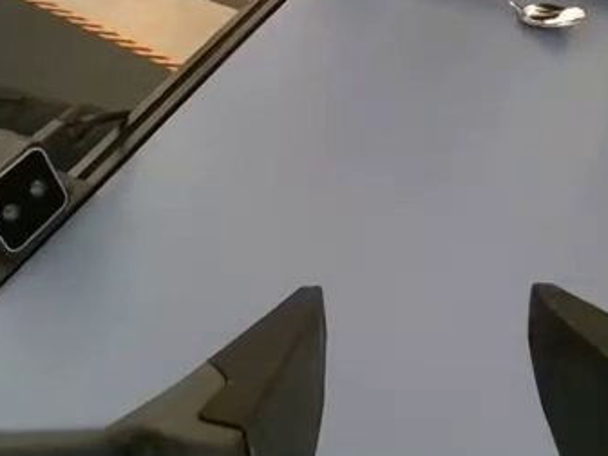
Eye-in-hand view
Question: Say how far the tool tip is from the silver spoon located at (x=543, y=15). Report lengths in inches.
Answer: ~17.6 inches

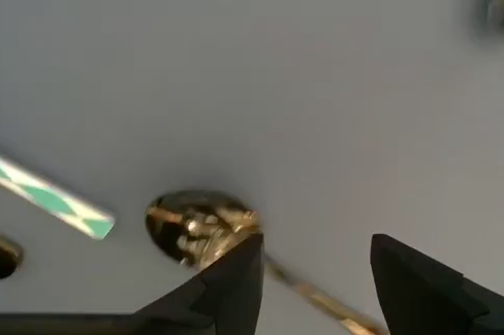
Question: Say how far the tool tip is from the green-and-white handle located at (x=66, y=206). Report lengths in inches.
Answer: ~4.4 inches

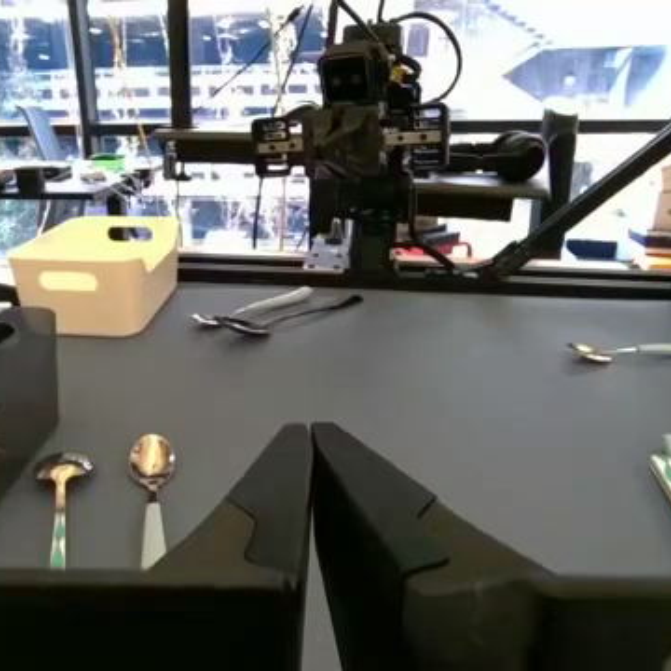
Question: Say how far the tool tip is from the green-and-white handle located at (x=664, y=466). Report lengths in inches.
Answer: ~14.8 inches

